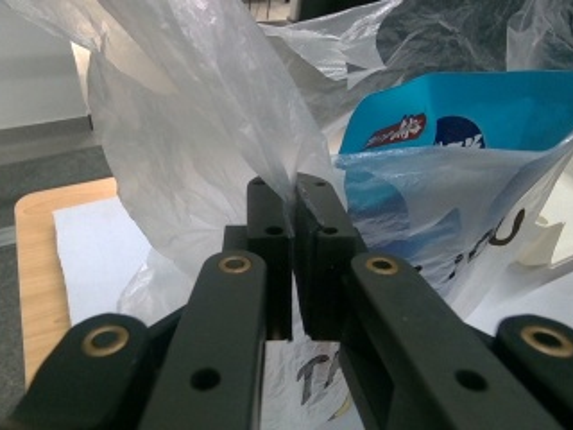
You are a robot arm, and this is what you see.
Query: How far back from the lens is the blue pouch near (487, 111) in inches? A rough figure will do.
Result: Approximately 9 inches
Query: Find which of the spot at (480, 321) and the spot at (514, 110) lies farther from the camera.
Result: The spot at (480, 321)
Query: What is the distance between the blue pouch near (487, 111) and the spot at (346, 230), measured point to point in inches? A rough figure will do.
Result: Approximately 7 inches
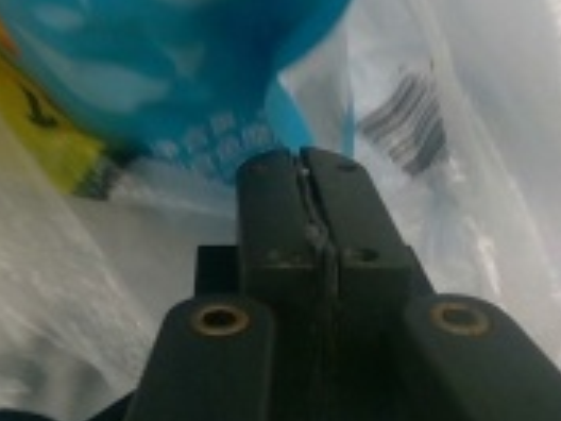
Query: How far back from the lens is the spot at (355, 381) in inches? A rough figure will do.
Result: Approximately 3 inches
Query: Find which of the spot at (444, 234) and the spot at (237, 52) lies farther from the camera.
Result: The spot at (444, 234)
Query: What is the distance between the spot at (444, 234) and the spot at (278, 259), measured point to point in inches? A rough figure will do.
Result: Approximately 3 inches
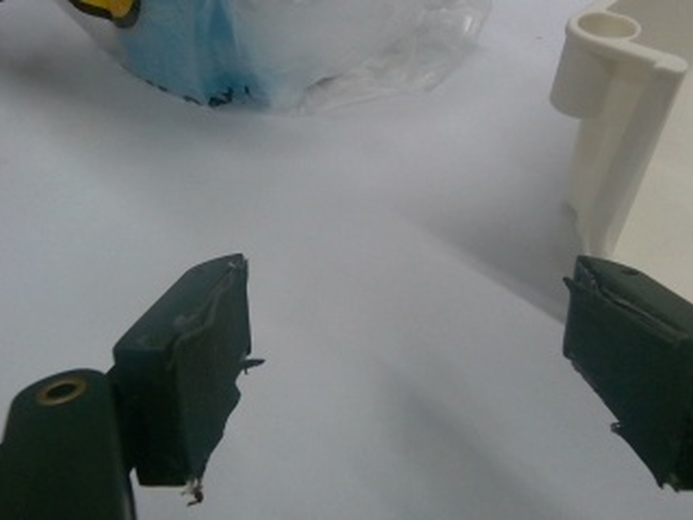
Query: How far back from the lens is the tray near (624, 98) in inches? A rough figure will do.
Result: Approximately 5 inches
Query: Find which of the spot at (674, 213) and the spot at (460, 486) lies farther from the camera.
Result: The spot at (674, 213)
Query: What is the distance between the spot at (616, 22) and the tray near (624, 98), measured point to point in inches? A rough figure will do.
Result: Approximately 1 inch
